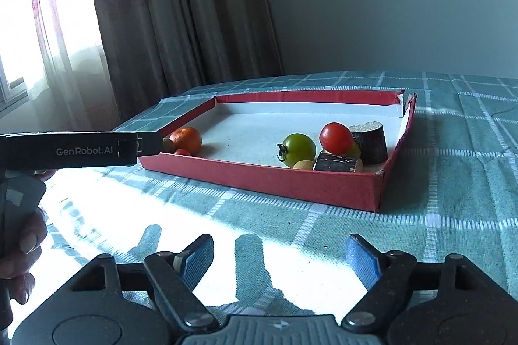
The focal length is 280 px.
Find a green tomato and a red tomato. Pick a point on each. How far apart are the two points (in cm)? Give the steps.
Green tomato: pixel (298, 147), depth ≈ 25.7 cm
Red tomato: pixel (335, 137), depth ≈ 21.2 cm
Offset across the image ≈ 2.6 cm
Depth offset = 25.7 − 21.2 = 4.5 cm
Distance = √(offset across the image² + depth offset²) = √(2.6² + 4.5²) = 5.2 cm
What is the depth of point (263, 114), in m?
0.418
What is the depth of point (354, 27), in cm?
103.3
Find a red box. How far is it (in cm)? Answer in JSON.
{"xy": [241, 125], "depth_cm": 39.9}
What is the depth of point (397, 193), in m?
0.211
